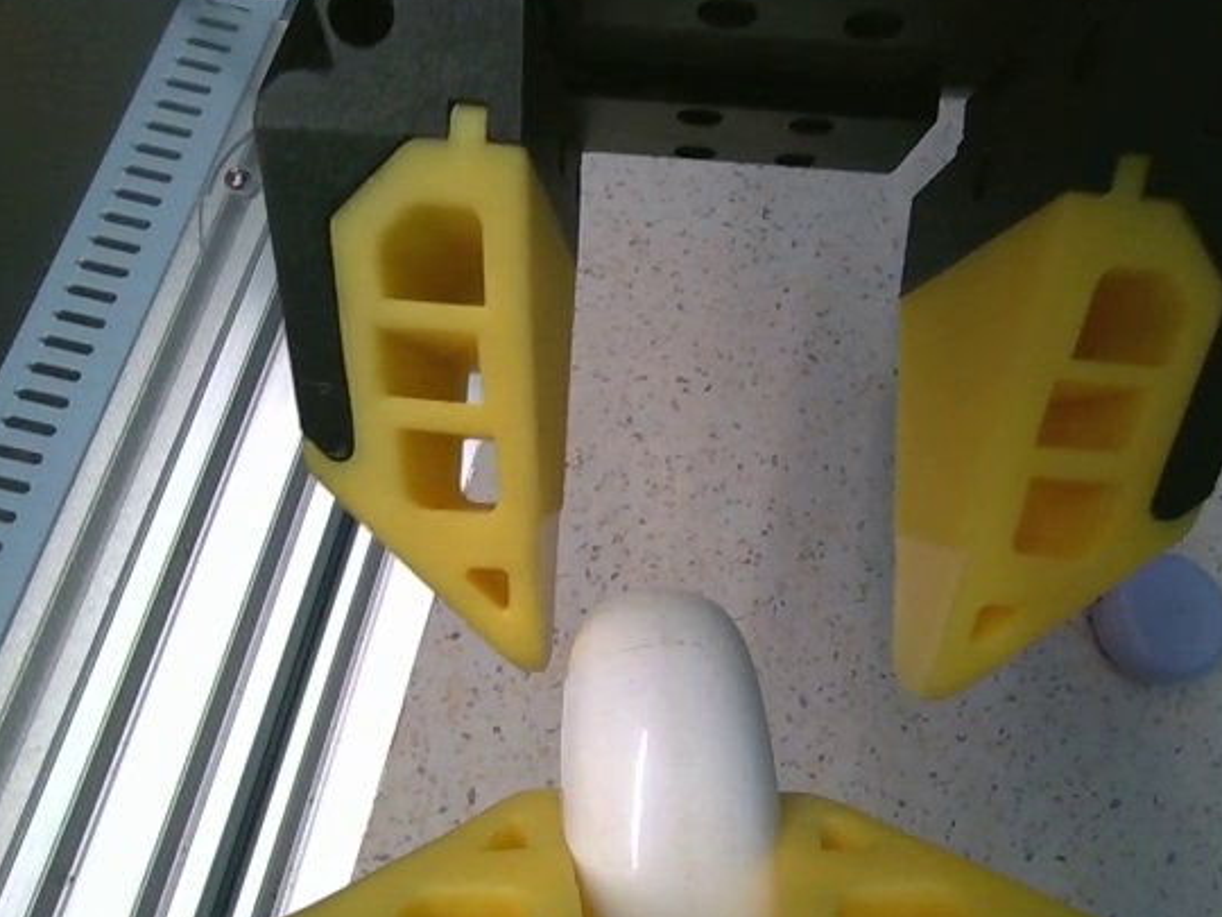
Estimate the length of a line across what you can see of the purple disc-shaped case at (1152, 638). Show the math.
Physical size ≈ 4.9 cm
Opposite edges: (1116, 666), (1221, 587)
Apparent size = sqrt((1221 - 1116)^2 + (666 - 587)^2) = 131 px
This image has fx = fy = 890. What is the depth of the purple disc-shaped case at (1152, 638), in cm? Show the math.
Depth = focal length * physical size / apparent size = 890 * 4.9 / 131 = 33.3 cm
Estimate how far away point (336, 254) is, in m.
0.088
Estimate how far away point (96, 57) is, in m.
0.355
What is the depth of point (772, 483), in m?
0.337
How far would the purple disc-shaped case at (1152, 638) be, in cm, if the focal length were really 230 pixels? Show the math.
Depth = focal length * physical size / apparent size = 230 * 4.9 / 131 = 8.6 cm
